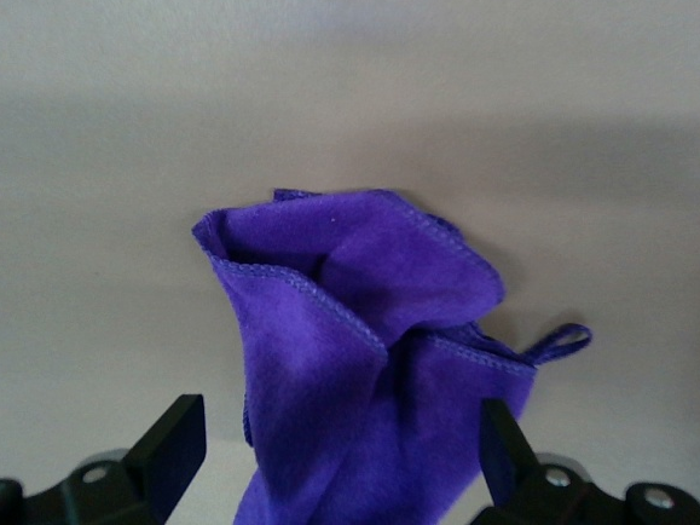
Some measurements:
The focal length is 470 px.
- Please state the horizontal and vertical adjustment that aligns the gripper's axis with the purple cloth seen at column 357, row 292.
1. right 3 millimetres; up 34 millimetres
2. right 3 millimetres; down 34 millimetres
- 1
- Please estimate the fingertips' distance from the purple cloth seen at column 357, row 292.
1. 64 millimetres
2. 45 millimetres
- 2
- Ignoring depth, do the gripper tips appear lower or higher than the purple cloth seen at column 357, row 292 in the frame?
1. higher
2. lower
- 2
